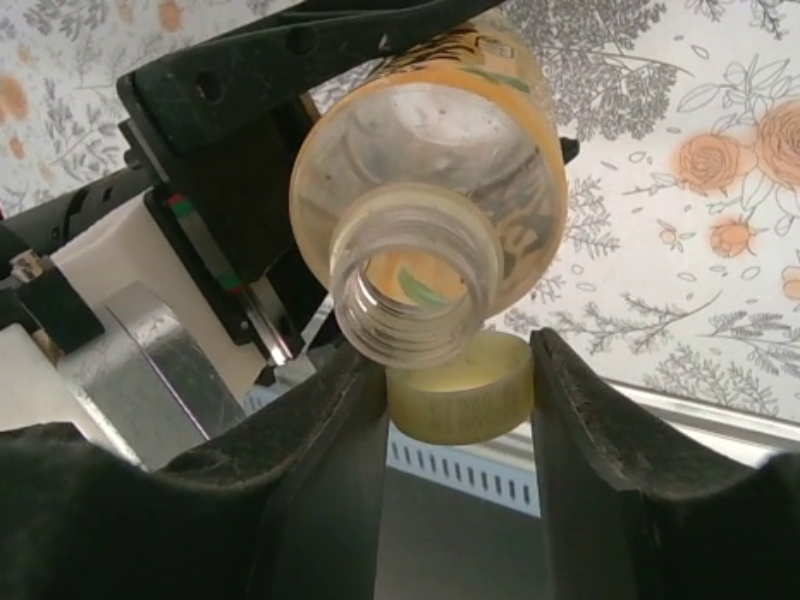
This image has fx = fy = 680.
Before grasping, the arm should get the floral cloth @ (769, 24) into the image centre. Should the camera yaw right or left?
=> Right.
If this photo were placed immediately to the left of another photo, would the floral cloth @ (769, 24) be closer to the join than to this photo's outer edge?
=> Yes.
